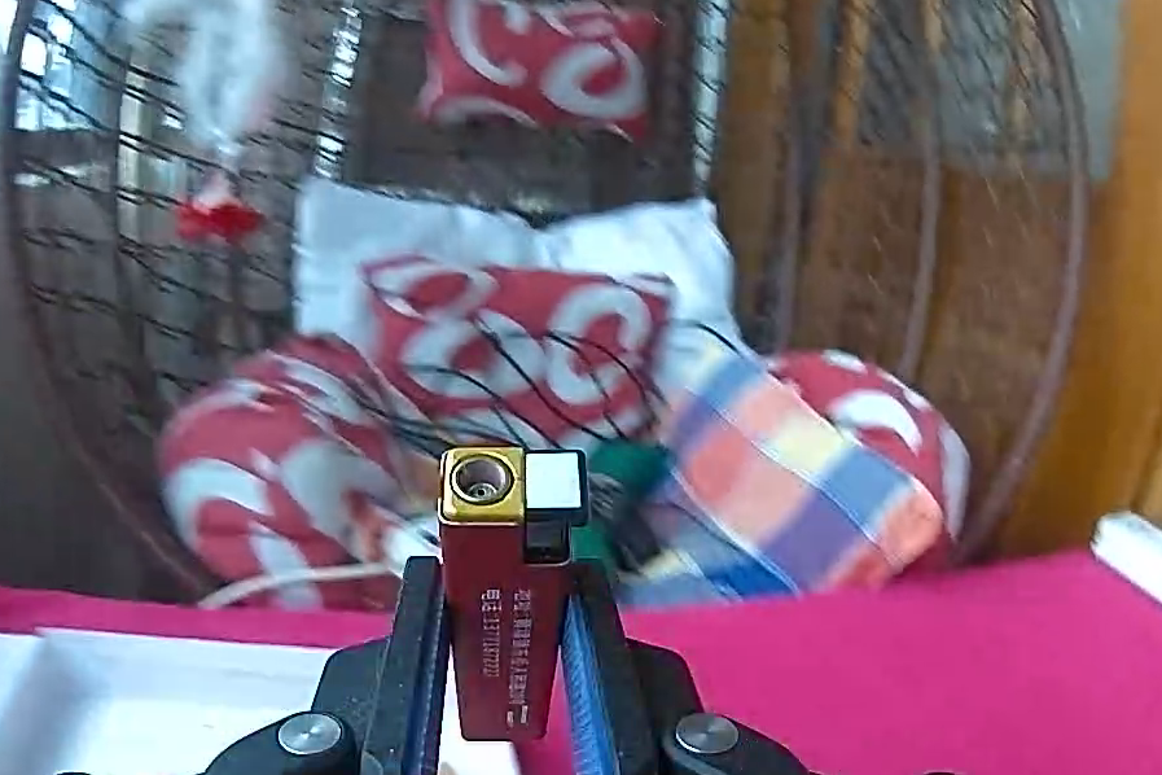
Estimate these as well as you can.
Prompt: Planning a pinch grasp on the dark red lighter at pixel [501, 604]: how wide is it (inches)?
Response: approx. 0.7 inches

Prompt: Kindly provide the distance between the desk at pixel [1027, 713] and the dark red lighter at pixel [501, 604]. Give it in inches.
Response: approx. 20.6 inches

